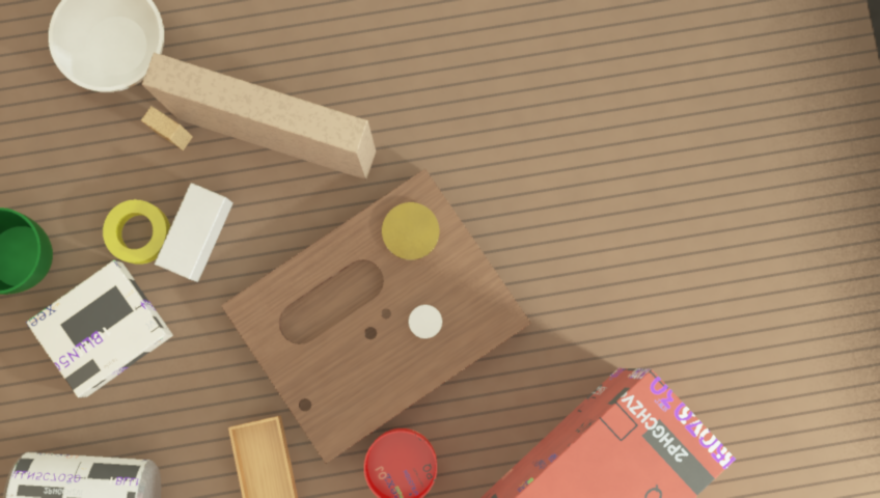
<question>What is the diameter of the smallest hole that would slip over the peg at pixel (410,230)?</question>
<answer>49 mm</answer>
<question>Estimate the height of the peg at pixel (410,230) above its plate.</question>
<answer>7 mm</answer>
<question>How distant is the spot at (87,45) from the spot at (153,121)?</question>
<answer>116 mm</answer>
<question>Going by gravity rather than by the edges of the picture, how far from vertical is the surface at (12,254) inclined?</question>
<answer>90°</answer>
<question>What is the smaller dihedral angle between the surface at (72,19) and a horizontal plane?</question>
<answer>59°</answer>
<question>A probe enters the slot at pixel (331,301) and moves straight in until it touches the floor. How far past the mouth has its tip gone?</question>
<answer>12 mm</answer>
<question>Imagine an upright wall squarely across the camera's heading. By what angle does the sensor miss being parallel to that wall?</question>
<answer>84°</answer>
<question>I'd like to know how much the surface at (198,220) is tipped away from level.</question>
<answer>0°</answer>
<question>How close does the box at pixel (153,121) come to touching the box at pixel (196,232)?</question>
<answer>37 mm</answer>
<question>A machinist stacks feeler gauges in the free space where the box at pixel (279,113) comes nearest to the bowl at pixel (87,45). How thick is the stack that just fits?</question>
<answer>26 mm</answer>
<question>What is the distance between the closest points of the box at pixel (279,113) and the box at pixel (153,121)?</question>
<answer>6 mm</answer>
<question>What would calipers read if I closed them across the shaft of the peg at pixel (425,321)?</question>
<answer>28 mm</answer>
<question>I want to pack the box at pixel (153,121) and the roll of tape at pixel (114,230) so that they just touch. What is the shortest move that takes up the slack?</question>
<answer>55 mm</answer>
